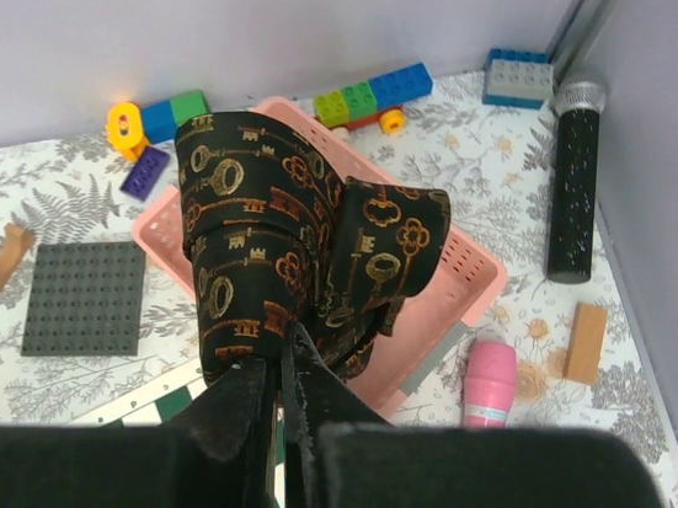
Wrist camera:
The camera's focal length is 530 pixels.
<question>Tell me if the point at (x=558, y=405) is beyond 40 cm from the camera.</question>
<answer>Yes</answer>
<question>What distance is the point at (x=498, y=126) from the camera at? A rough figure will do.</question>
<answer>Approx. 63 cm</answer>
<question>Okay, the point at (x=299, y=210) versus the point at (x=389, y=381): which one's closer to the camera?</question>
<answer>The point at (x=299, y=210)</answer>
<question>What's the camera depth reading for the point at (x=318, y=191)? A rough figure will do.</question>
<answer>Approx. 15 cm</answer>
